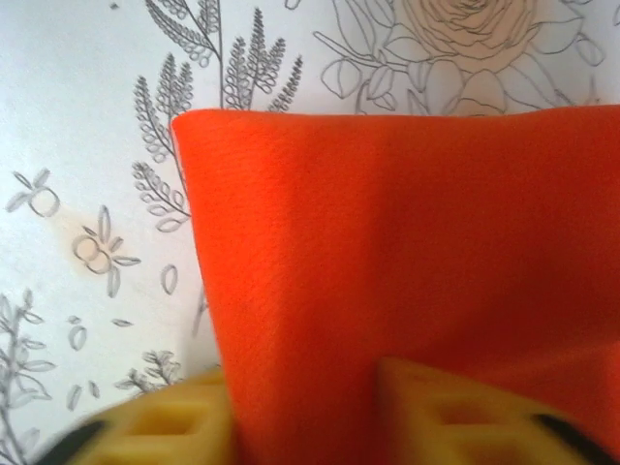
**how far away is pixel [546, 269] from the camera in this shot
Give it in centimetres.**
9.8 centimetres

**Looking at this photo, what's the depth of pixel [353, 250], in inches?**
3.3 inches

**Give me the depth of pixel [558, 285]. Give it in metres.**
0.100 metres

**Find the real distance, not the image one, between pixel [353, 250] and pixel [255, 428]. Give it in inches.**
1.6 inches

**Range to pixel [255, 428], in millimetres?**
76 millimetres

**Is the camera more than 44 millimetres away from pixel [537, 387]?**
yes

